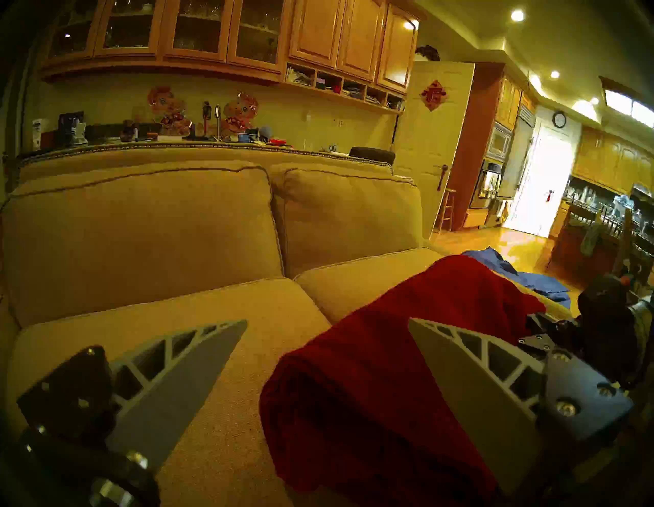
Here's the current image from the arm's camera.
Give me the depth of the spot at pixel (356,204).
Answer: 2.5 feet
whats closer to the camera the spot at pixel (549,254) or the spot at pixel (332,271)
Answer: The spot at pixel (332,271)
Tell me how much more distant the spot at pixel (450,211) is than the spot at pixel (463,78).
Answer: 3.7 feet
